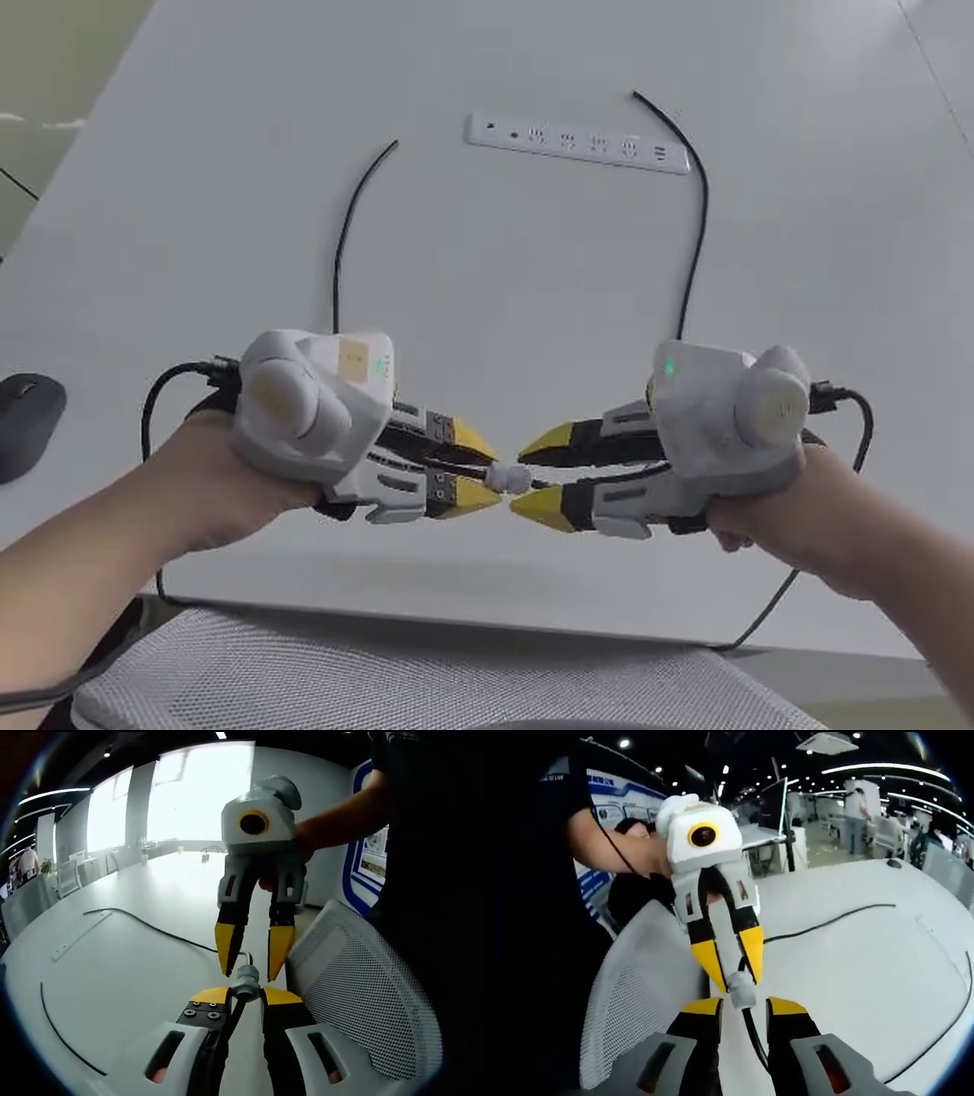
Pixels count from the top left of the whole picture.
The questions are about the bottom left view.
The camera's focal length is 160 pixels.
The distance from the camera to the spot at pixel [337, 887] exceeds that to the spot at pixel [303, 867] by 187 cm.
The distance from the camera to the spot at pixel [382, 882] exceeds that to the spot at pixel [303, 954] by 83 cm.
The distance from the camera to the spot at pixel [198, 814] is 214 cm.
The estimated depth of the spot at pixel [158, 796] from the camera is 200 cm.
From the viewpoint of this photo, the spot at pixel [142, 826] is 228 cm away.
